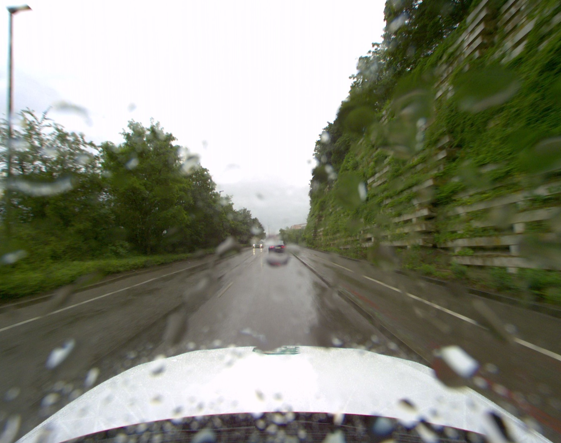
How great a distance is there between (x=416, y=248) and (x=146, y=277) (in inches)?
416

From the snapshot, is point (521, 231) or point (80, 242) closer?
point (521, 231)

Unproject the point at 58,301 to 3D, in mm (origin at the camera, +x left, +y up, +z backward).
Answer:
(5525, -1981, -6923)

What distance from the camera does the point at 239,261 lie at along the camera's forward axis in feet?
64.9

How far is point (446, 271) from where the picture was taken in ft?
26.9

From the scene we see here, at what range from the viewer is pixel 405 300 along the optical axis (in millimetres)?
6247

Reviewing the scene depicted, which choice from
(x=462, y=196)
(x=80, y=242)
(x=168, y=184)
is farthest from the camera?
(x=168, y=184)

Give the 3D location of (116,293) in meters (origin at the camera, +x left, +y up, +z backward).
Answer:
(4.72, -2.05, -8.08)

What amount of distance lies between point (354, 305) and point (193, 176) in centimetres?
2289

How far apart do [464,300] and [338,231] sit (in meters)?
20.6

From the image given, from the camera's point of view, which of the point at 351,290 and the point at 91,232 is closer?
the point at 351,290

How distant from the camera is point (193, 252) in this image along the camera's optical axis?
1018 inches

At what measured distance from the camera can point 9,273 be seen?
765cm

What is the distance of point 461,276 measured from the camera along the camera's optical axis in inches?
305

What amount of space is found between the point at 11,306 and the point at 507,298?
10.3 metres

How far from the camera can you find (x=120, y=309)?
6.17 m

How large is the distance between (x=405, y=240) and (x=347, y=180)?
14.4m

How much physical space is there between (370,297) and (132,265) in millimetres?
10482

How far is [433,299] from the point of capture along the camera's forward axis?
20.3ft

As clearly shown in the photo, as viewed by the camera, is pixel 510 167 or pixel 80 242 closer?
pixel 510 167

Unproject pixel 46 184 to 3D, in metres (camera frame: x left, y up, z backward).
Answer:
(9.49, 1.46, -11.48)

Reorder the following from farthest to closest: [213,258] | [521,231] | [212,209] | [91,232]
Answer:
[212,209] → [213,258] → [91,232] → [521,231]

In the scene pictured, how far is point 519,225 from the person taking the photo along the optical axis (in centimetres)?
786
